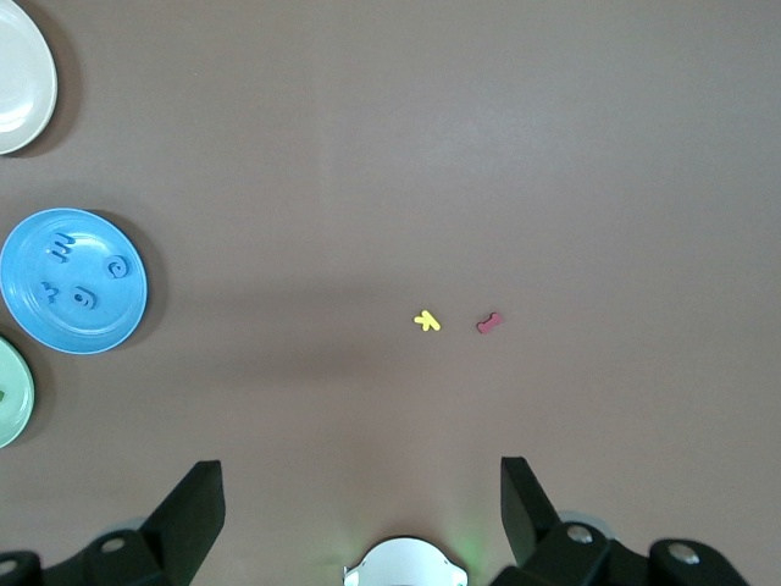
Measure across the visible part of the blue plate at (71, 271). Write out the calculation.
True size ≈ 19.8 cm
Edges: (73, 209), (73, 353)
Size in pixels = 353 - 209 = 144 px
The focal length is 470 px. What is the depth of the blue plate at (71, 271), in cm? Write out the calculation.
Depth = focal length · true size / size in pixels = 470 · 19.8 / 144 = 64.6 cm
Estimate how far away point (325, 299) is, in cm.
65.0
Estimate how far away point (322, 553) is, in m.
0.731
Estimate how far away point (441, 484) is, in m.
0.702
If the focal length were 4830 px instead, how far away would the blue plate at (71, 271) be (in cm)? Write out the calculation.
Depth = focal length · true size / size in pixels = 4830 · 19.8 / 144 = 664.1 cm
